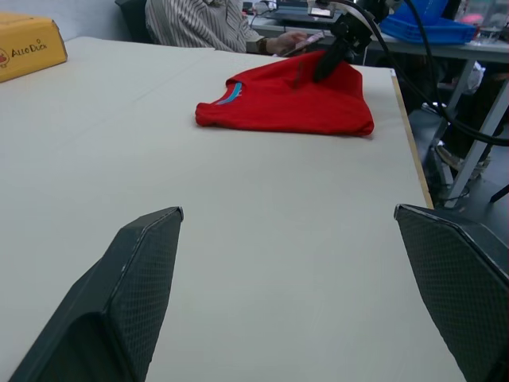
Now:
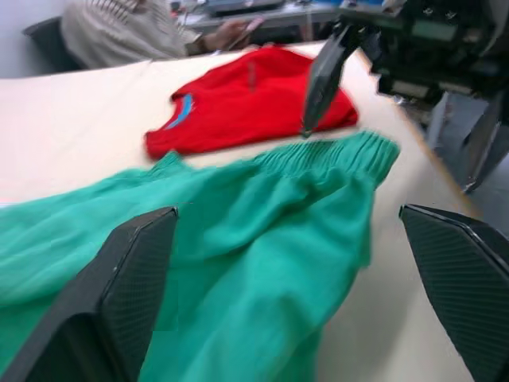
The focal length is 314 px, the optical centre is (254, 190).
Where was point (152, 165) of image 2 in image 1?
[198, 129]
